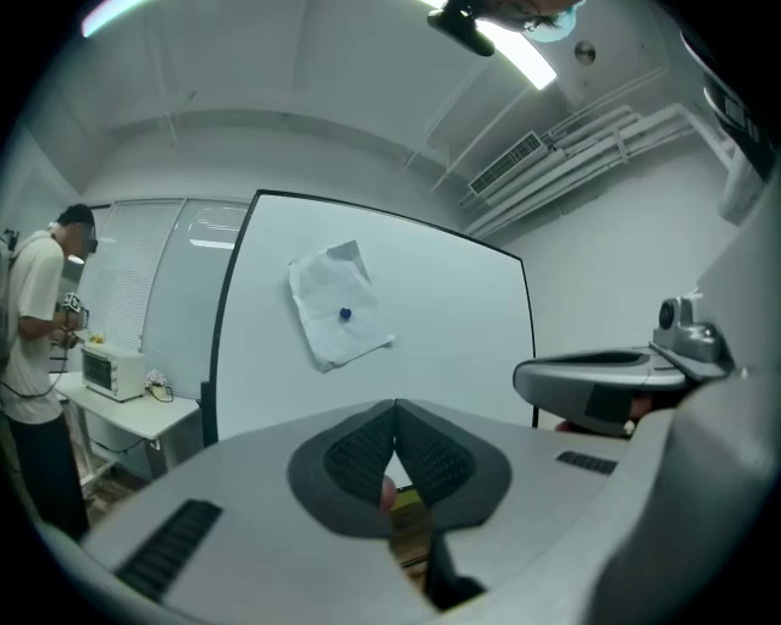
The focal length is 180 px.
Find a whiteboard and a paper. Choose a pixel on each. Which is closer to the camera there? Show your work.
Whiteboard: pixel (454, 300), depth ≈ 59.4 cm
Paper: pixel (330, 281), depth ≈ 46.0 cm
Depths: 46.0 < 59.4
Closer to the camera: paper
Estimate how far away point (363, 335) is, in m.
0.46
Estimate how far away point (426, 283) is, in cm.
56.6
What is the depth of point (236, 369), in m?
0.34
